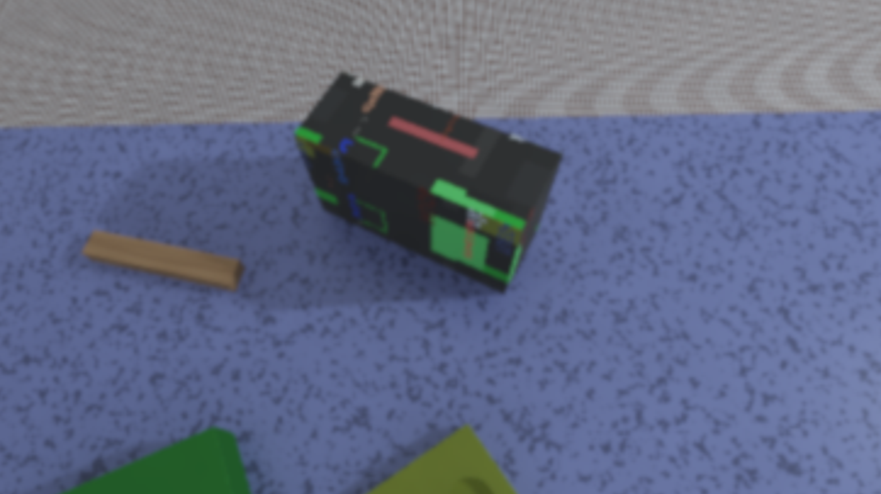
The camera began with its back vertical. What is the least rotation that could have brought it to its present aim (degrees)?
63°
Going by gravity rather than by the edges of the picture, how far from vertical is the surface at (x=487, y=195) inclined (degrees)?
90°
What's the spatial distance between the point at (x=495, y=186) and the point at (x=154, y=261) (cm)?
24.0 cm
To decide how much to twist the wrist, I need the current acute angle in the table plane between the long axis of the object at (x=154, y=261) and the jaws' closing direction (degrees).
14°
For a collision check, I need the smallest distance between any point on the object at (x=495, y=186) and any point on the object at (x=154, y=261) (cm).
6.9 cm
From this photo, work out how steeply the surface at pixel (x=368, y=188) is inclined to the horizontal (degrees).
90°
